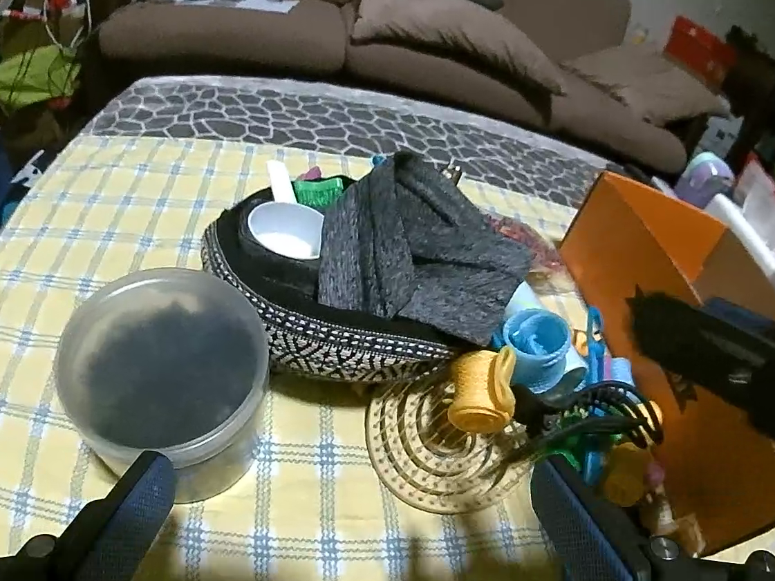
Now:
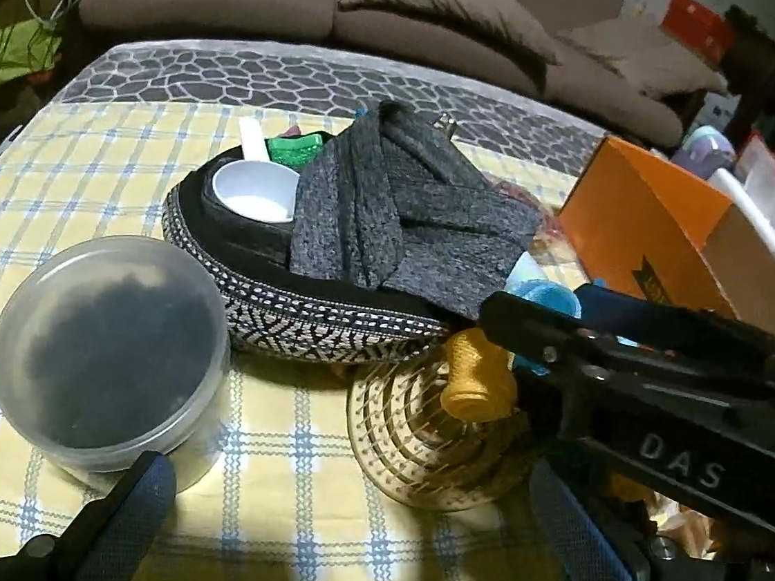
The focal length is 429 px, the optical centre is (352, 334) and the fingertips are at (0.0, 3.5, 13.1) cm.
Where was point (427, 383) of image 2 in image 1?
[436, 401]
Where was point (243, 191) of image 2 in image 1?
[275, 230]
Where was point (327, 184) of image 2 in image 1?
[349, 225]
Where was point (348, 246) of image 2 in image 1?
[368, 280]
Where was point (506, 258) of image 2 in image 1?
[504, 289]
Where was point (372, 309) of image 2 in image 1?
[389, 335]
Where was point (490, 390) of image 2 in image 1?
[491, 405]
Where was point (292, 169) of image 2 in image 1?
[317, 211]
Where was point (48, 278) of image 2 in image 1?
[101, 303]
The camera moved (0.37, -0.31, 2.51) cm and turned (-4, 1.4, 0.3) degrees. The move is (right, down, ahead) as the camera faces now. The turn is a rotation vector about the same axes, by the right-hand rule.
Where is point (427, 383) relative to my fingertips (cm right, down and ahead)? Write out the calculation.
Match in image 1: (436, 401)
Lens distortion: too large to triangulate
Estimated depth ≈ 19.0 cm
Right of the camera = (x − centre x) × depth ÷ focal length = (427 − 352) × 19.0 ÷ 429 = 3.3 cm
Down from the camera = (y − centre y) × depth ÷ focal length = (383 − 334) × 19.0 ÷ 429 = 2.2 cm
Offset = (right, down, depth) − fingertips = (3.3, 2.2, 19.0) − (0.0, 3.5, 13.1) = (3.3, -1.3, 5.9) cm
Between the fingers? no
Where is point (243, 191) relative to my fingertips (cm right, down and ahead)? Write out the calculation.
Match in image 1: (275, 230)
Lens distortion: too large to triangulate
Estimated depth ≈ 17.8 cm
Right of the camera ≈ -4.8 cm
Down from the camera ≈ -6.3 cm
Offset = (right, down, depth) − fingertips = (-4.8, -6.3, 17.8) − (0.0, 3.5, 13.1) = (-4.8, -9.8, 4.7) cm
Between the fingers? no
